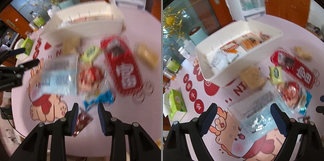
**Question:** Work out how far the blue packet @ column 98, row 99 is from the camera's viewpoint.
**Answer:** ~17.5 centimeters.

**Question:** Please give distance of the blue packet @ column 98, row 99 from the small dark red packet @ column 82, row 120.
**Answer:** ~8.0 centimeters.

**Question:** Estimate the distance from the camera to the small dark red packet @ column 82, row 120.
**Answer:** ~19.3 centimeters.

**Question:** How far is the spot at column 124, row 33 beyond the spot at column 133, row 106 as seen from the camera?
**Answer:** ~6.3 centimeters.

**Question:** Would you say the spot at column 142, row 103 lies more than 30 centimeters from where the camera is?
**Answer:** No.

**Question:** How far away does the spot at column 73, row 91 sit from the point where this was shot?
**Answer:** ~20.8 centimeters.

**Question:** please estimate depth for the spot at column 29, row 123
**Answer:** ~26.1 centimeters.

